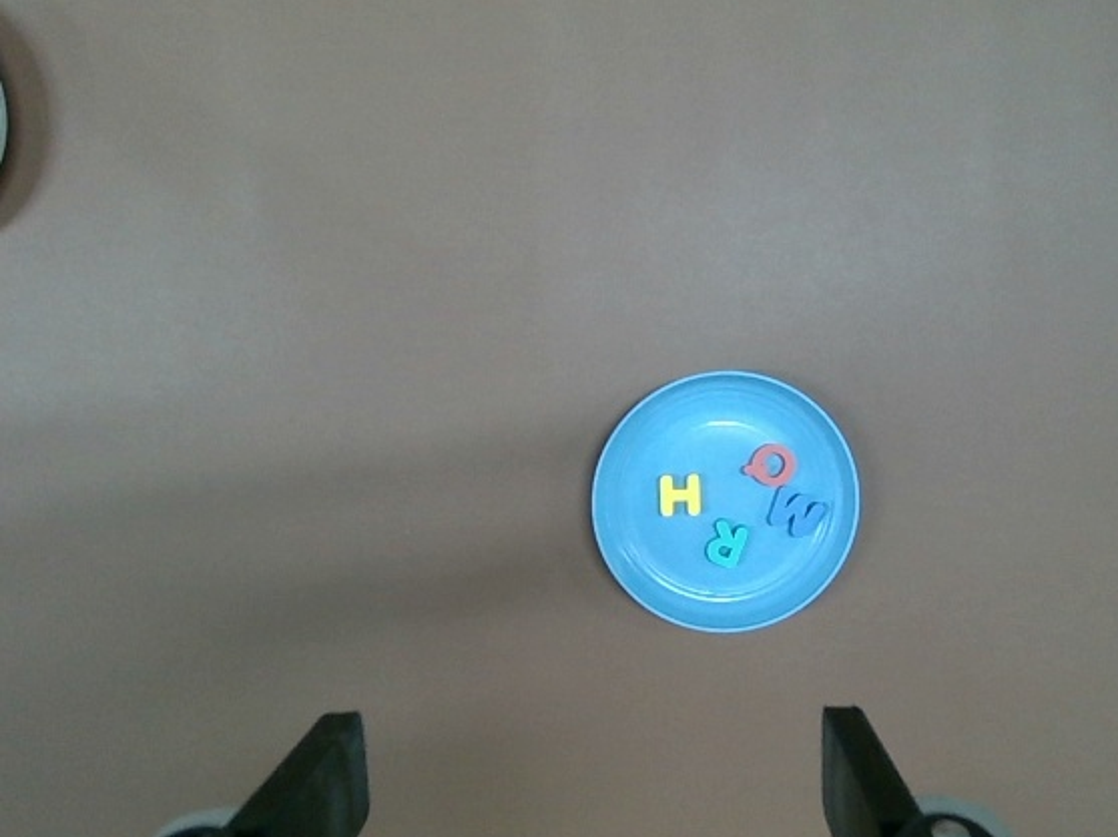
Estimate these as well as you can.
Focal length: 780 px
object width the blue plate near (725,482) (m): 0.20
